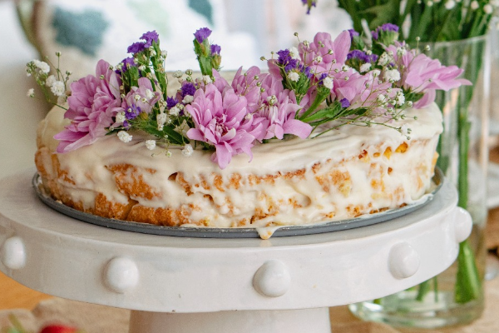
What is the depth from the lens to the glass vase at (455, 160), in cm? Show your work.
Edges: (425, 44), (414, 326)
Real size parallel to the image plane ≈ 22.3 cm
Size in pixels = √((425 - 414)² + (326 - 44)²) = 282 px
Focal length ≈ 1300 px
Distance = focal length · real size / size in pixels = 1300 · 22.3 / 282 = 102.8 cm
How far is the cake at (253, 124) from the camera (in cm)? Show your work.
Edges: (27, 72), (468, 80)
Real size parallel to the image plane ≈ 25.0 cm
Size in pixels = √((468 - 27)² + (80 - 72)²) = 441 px
Distance = focal length · real size / size in pixels = 1300 · 25.0 / 441 = 73.7 cm
